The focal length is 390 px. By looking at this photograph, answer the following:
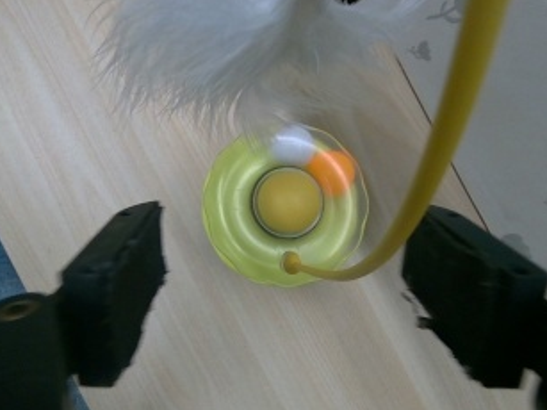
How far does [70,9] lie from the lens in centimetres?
24.1

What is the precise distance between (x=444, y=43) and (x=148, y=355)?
248 mm

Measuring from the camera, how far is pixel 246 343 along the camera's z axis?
245 mm

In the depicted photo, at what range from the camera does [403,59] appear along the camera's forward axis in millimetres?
250

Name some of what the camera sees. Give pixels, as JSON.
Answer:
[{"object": "glossy yellow-green ring toy", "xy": [282, 213]}]

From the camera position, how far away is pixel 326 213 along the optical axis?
7.77 inches

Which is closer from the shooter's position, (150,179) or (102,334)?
(102,334)

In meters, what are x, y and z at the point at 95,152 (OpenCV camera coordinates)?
(-0.114, -0.034, 0.240)

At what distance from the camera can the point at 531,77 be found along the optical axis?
6.72 inches

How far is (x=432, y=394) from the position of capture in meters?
0.257

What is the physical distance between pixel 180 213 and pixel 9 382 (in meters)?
0.197

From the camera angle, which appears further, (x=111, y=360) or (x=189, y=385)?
(x=189, y=385)

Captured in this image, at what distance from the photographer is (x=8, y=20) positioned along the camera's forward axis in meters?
0.237

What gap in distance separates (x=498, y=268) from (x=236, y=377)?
0.208 metres

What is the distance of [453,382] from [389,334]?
0.053m

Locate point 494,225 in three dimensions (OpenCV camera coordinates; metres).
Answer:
(0.138, 0.013, 0.249)

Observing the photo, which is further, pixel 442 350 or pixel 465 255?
pixel 442 350

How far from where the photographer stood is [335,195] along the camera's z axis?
19.5 cm
